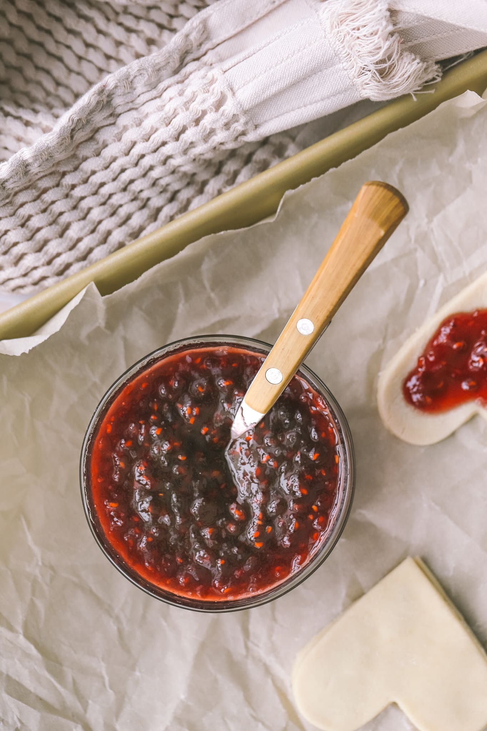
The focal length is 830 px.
**I'm trying to figure out if the spoon at pixel (323,297) or the spot at pixel (298,192) is closer to the camera. Which?**
the spoon at pixel (323,297)

**I want to know how far the glass bowl of jam at pixel (196,484) is from the camera. Answer in cm.**
28.2 centimetres

**What depth does the camera see the glass bowl rim at pixel (290,580) at? Answer in cm.**
28.7 centimetres

**Is the spot at pixel (376,73) out past 20 centimetres from the camera? Return a boolean.**
true

**Is the spot at pixel (341,281) nearer the camera than the spot at pixel (95,175), or is it the reverse?**
the spot at pixel (341,281)

